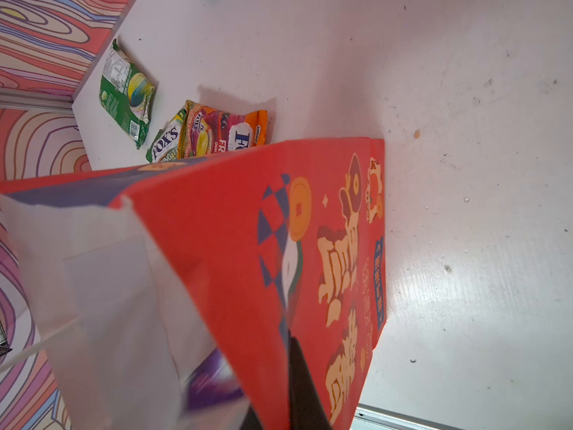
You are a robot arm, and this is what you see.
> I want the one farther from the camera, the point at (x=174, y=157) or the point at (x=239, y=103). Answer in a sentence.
The point at (x=174, y=157) is more distant.
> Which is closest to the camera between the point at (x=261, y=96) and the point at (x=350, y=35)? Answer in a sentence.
The nearer one is the point at (x=350, y=35).
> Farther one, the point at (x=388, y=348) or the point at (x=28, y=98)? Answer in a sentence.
That would be the point at (x=28, y=98).
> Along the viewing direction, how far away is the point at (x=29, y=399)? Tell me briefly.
54.6 cm.
